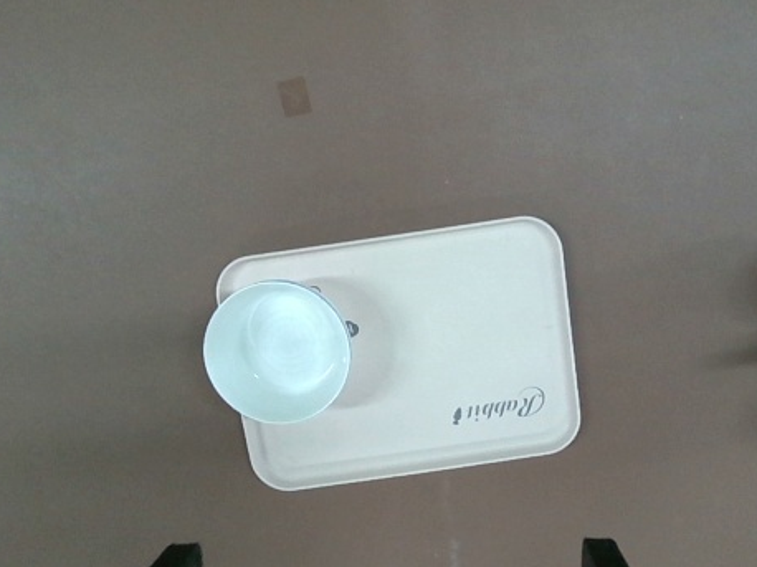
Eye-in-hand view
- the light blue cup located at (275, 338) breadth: 12 centimeters.
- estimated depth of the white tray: 59 centimeters.
